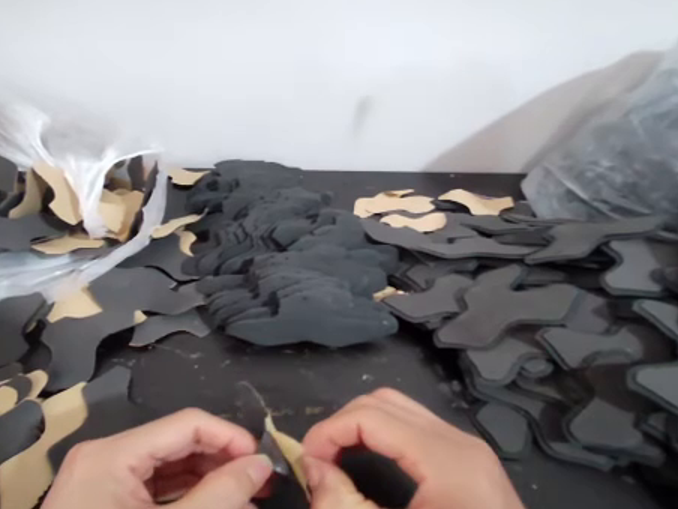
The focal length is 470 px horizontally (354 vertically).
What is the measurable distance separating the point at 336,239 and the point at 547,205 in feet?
0.94

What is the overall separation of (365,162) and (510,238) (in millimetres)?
211

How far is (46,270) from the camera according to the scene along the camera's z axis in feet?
1.11

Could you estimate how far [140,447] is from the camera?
0.631 ft

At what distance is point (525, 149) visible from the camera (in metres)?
0.66

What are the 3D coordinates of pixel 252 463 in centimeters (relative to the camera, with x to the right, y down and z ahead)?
(-3.9, 12.2, 21.1)

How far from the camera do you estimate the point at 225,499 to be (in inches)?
7.50

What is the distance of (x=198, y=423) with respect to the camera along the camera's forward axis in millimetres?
212

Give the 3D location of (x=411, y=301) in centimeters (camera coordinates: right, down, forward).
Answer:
(5.4, 4.9, 39.4)

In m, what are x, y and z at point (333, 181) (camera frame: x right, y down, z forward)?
(-0.009, -0.116, 0.562)

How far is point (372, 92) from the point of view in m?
0.55

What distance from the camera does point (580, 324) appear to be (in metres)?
0.35

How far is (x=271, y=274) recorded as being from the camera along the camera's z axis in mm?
351

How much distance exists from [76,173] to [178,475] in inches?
11.24

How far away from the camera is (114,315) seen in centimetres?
33.5
